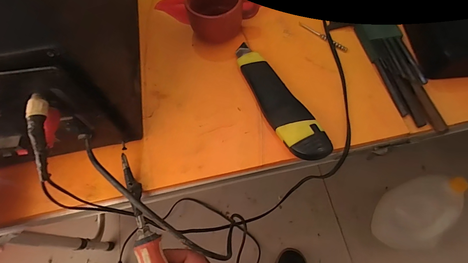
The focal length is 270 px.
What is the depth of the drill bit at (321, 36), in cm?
32.3
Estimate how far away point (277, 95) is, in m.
0.27
